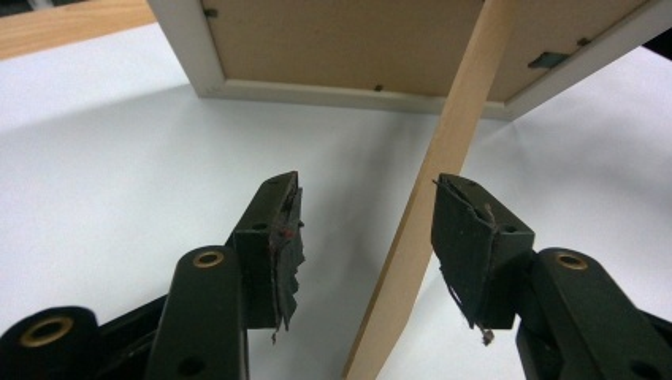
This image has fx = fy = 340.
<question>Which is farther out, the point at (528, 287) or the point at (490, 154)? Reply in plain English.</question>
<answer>My answer is the point at (490, 154).</answer>
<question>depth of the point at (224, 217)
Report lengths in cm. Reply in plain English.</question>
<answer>19.7 centimetres from the camera.</answer>
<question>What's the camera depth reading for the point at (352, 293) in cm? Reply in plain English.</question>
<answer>18.1 centimetres, roughly.</answer>
